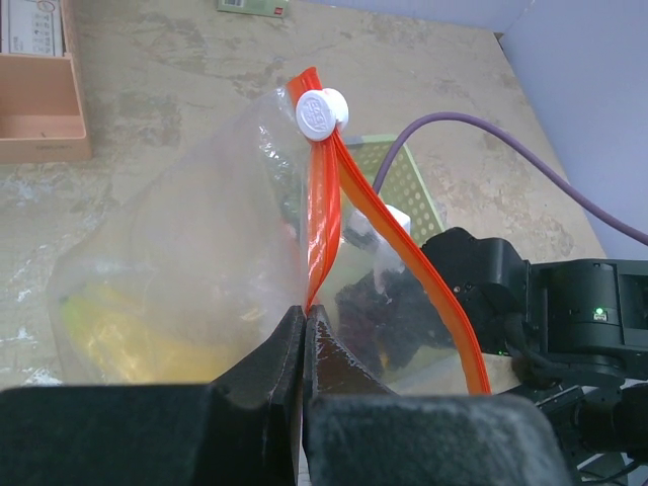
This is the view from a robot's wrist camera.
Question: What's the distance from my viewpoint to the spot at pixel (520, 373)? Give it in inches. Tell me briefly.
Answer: It's about 21.5 inches away.

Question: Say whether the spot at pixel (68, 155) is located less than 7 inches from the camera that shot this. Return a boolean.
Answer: false

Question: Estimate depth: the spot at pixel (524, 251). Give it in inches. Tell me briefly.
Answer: The camera is 25.7 inches from the spot at pixel (524, 251).

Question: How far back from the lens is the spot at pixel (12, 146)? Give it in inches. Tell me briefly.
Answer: 15.5 inches or so.

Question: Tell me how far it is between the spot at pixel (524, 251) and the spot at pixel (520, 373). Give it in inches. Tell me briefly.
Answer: Around 8.2 inches.

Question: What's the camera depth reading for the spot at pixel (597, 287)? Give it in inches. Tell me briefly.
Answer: The spot at pixel (597, 287) sits about 9.8 inches away.

